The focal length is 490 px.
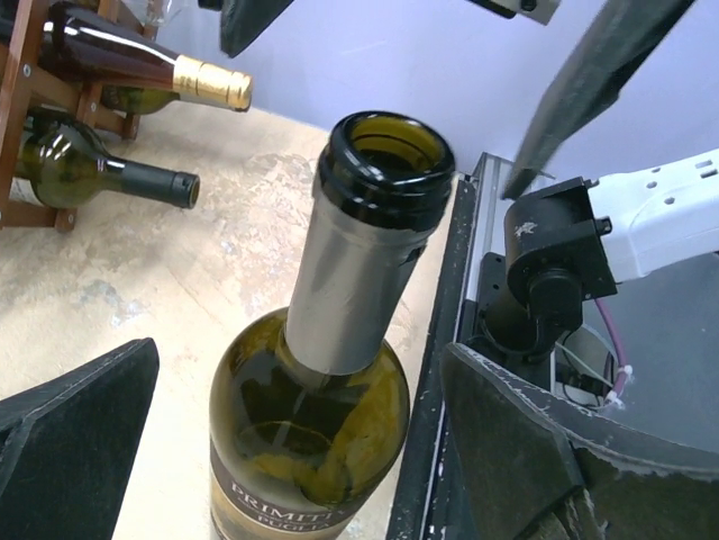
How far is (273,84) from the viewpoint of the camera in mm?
672

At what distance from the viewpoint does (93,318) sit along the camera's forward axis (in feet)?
1.233

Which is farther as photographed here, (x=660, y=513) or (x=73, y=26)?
(x=73, y=26)

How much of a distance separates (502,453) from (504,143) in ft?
1.997

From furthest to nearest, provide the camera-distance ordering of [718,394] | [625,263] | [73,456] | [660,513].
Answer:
[718,394]
[625,263]
[73,456]
[660,513]

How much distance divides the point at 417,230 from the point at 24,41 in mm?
355

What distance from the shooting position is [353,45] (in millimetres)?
611

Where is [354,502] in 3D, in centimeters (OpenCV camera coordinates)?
(-0.2, 8.0, 16.6)

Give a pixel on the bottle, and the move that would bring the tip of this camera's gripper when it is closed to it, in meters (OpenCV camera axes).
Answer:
[322,428], offset (0.007, 0.024, 0.004)

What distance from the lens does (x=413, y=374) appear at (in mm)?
415

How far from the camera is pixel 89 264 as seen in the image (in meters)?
0.410

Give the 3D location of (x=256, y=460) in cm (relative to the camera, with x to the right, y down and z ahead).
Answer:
(-3.3, 6.2, 15.4)

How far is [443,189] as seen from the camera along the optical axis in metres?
0.103

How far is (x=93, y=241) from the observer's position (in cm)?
42.8

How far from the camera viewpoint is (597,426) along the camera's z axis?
0.284 ft

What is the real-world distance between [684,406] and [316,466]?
424 millimetres

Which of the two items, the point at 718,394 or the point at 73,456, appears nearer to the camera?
the point at 73,456
